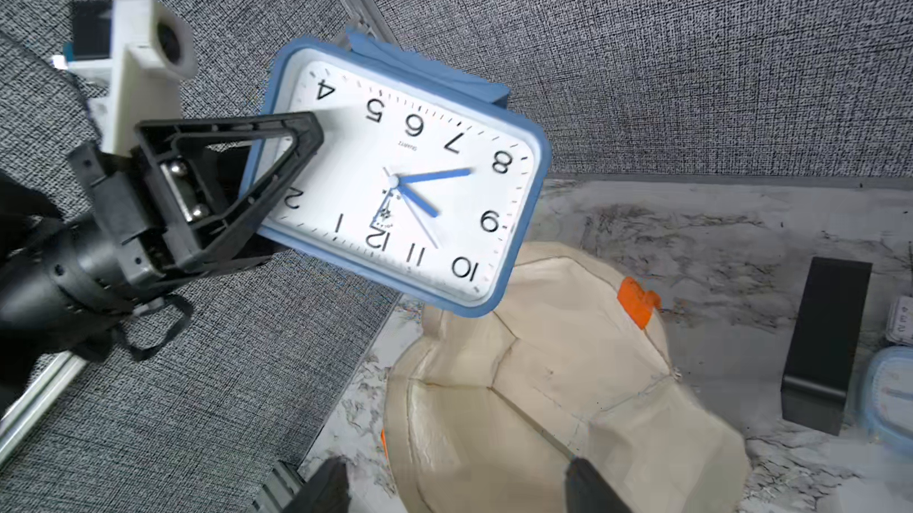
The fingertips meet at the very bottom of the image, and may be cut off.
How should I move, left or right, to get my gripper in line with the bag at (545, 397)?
Horizontally, the bag at (545, 397) is offset from the gripper to the right.
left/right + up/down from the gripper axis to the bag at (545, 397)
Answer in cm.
In the gripper frame, pointing the fingers straight at the bag at (545, 397) calls for a shift of 11.5 centimeters right and 28.2 centimeters down.
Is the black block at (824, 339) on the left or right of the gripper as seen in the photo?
Compared with the jaws, the black block at (824, 339) is off to the right.
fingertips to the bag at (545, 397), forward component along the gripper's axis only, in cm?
The gripper's remaining advance to be level with the bag at (545, 397) is 32.1 centimeters.
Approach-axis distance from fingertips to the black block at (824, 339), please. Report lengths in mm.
The along-axis distance from the fingertips to the black block at (824, 339) works out to 227 millimeters.
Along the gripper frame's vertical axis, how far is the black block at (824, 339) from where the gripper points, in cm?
The up/down offset of the black block at (824, 339) from the tool axis, in the gripper frame, is 12.3 centimeters down.
